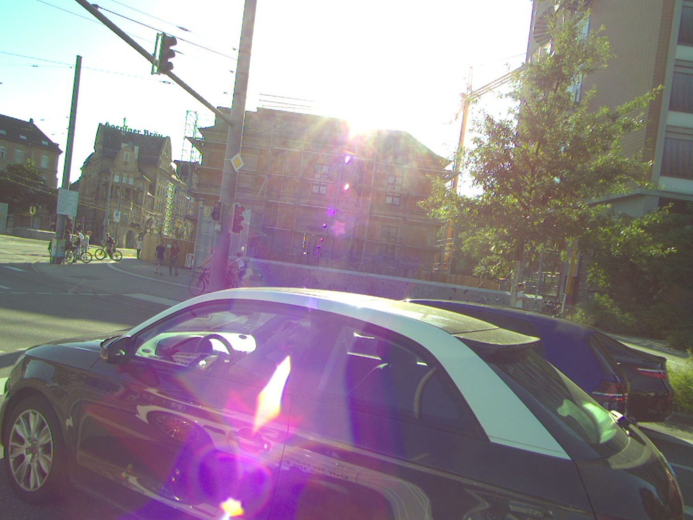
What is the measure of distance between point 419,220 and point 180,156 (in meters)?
19.5

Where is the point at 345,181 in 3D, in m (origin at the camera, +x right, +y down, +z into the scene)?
(-0.15, -6.11, 37.72)

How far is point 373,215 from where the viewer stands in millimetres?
37371

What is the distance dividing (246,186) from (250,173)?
1665 mm

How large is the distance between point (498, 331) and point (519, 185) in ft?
25.3

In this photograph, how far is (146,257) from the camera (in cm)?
3558

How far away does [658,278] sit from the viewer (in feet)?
82.1

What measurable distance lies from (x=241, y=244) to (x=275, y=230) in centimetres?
932

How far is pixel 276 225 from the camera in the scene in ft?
124

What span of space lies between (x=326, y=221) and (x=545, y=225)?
28091 mm

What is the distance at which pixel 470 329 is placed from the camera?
205 cm

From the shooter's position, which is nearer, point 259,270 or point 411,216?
point 259,270

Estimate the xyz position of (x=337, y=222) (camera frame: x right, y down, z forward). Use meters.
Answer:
(-0.79, -2.84, 37.00)

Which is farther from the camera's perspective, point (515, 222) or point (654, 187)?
point (515, 222)

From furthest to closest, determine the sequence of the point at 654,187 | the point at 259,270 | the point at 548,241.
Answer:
the point at 259,270 → the point at 548,241 → the point at 654,187

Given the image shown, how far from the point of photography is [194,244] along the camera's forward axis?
3360cm

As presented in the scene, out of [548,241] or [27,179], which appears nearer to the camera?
[548,241]

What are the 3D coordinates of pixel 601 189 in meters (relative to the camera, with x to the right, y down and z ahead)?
(4.96, -1.33, 9.55)

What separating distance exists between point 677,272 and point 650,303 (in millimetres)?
2702

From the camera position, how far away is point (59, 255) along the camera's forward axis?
2284cm

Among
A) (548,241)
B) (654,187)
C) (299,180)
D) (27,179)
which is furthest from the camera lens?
(27,179)

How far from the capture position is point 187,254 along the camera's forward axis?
3349 centimetres

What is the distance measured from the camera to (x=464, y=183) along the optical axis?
10163mm
